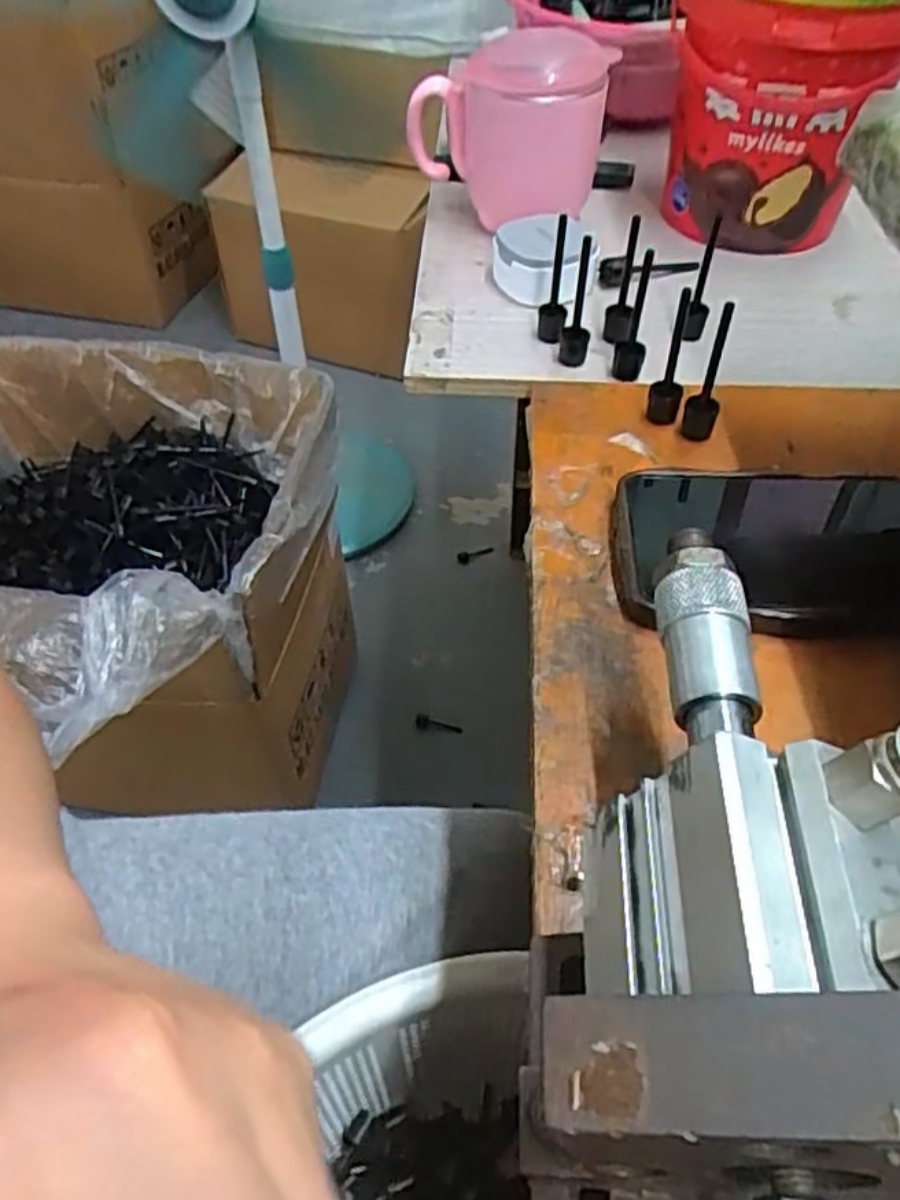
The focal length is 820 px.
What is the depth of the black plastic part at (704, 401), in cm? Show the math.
Endpoints: (734, 303), (688, 441)
Physical size: about 6.2 cm
Apparent size = sqrt((734 - 688)^2 + (441 - 303)^2) = 145 px
Depth = focal length * physical size / apparent size = 820 * 6.2 / 145 = 35.1 cm
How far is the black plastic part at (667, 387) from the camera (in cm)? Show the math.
Endpoints: (690, 287), (657, 426)
Physical size: about 6.2 cm
Apparent size = sqrt((690 - 657)^2 + (426 - 287)^2) = 143 px
Depth = focal length * physical size / apparent size = 820 * 6.2 / 143 = 35.6 cm
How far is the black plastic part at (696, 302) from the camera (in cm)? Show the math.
Endpoints: (722, 217), (687, 342)
Physical size: about 6.6 cm
Apparent size = sqrt((722 - 687)^2 + (342 - 217)^2) = 130 px
Depth = focal length * physical size / apparent size = 820 * 6.6 / 130 = 41.6 cm
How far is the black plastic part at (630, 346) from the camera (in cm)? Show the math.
Endpoints: (646, 250), (629, 382)
Physical size: about 6.4 cm
Apparent size = sqrt((646 - 629)^2 + (382 - 250)^2) = 133 px
Depth = focal length * physical size / apparent size = 820 * 6.4 / 133 = 39.5 cm
